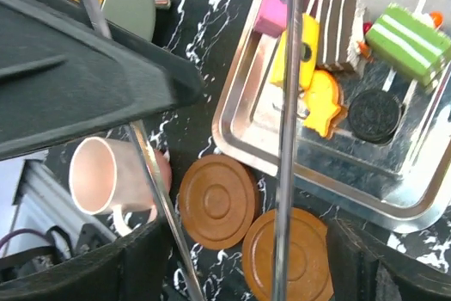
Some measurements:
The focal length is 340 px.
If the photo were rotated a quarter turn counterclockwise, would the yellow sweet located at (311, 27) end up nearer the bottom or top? top
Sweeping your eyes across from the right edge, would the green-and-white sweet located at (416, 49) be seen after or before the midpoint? before
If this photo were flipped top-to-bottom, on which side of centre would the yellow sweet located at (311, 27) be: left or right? right
